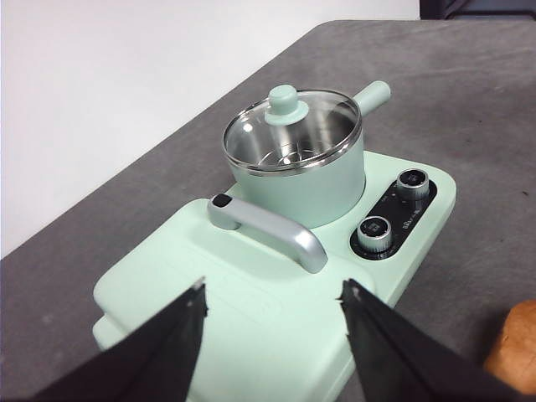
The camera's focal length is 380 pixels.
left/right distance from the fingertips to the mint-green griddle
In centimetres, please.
left 0.1
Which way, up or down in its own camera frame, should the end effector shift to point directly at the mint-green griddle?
down
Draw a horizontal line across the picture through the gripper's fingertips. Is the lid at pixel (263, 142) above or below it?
Above.
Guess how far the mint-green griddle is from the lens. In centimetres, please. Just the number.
30.2
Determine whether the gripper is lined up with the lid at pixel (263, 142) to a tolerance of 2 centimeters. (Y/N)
N.
